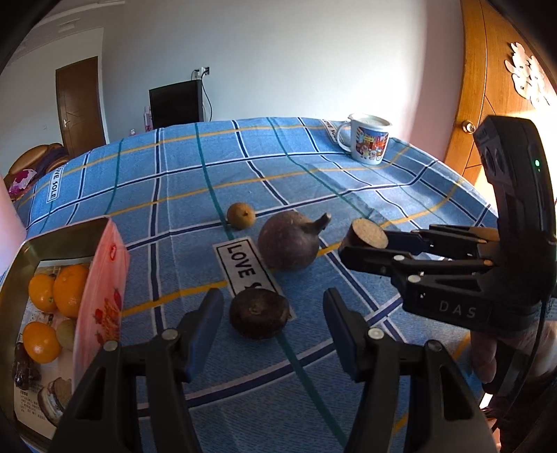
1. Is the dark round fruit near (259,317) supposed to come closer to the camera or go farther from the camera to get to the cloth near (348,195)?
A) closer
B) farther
B
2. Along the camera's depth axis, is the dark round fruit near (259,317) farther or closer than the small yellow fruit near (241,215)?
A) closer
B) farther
A
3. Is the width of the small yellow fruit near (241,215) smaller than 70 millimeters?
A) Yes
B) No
A
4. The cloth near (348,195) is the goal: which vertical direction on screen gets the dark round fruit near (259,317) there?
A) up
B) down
A
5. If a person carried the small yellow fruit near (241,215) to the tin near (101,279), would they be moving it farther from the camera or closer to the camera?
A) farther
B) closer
B
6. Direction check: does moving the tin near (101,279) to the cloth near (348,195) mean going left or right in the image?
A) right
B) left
A
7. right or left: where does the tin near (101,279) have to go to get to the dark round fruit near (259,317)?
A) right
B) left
A
